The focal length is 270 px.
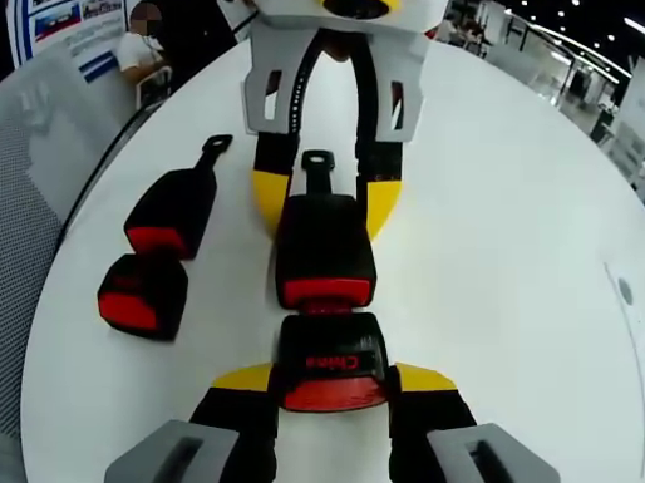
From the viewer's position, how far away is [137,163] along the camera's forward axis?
0.232 meters

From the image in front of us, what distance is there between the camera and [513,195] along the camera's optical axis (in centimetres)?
23.3

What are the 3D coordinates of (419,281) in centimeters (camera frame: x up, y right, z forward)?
(-2.7, 6.4, 16.5)

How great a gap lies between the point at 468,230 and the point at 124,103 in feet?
6.299

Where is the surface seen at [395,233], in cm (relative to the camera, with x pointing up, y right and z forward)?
(0.5, 5.3, 18.9)

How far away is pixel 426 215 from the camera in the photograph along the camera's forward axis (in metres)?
0.203

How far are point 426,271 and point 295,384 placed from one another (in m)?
0.114

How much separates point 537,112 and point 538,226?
0.577 m

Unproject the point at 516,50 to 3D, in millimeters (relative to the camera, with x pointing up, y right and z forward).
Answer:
(973, 993, 814)

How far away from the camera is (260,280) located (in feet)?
0.525

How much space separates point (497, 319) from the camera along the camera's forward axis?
0.148 metres

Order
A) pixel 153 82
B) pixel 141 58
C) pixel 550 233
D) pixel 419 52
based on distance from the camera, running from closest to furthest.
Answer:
1. pixel 419 52
2. pixel 550 233
3. pixel 141 58
4. pixel 153 82

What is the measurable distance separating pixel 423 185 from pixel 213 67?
52.0cm

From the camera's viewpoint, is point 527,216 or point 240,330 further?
point 527,216

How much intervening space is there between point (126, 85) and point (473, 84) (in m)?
1.848

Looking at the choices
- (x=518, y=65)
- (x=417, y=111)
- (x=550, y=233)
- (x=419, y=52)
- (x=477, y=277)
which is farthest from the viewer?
(x=518, y=65)

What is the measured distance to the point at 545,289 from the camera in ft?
0.533

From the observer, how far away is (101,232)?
17.3 cm

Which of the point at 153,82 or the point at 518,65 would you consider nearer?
the point at 518,65

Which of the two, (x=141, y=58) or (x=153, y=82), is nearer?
(x=141, y=58)

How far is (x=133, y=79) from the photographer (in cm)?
113.1

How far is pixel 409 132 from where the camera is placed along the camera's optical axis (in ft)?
0.455

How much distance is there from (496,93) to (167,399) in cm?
80.7
